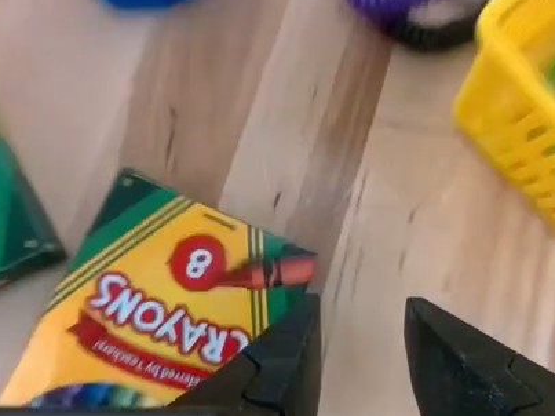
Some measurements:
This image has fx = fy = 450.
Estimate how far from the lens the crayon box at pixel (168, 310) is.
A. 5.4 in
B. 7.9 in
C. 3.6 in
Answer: A
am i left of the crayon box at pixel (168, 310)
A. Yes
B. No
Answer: B
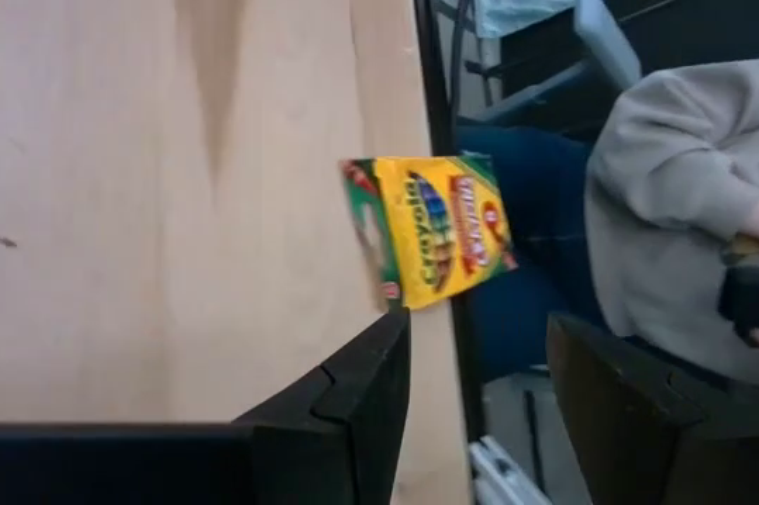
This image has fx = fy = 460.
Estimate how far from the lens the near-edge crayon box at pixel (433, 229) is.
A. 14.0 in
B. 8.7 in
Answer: B
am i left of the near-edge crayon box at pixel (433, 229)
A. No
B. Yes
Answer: A
